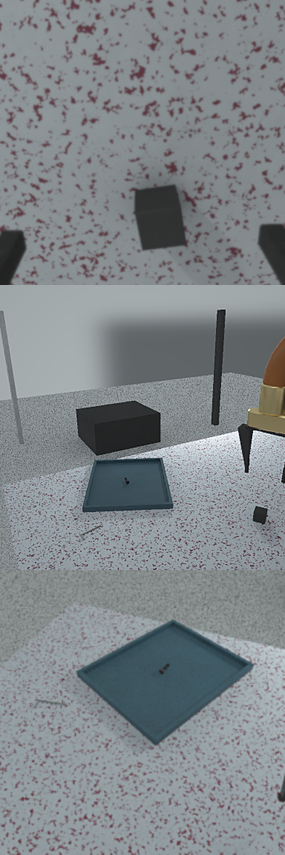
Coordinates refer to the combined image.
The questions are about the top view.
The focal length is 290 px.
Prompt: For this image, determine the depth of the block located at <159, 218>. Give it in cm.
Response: 15.8 cm

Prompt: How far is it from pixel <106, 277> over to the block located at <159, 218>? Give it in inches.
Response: 3.0 in

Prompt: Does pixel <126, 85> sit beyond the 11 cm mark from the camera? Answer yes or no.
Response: yes

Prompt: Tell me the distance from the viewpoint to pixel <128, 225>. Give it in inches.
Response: 7.4 in

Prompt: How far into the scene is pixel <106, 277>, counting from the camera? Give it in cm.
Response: 20.4 cm

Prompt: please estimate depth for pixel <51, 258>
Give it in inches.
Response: 7.8 in

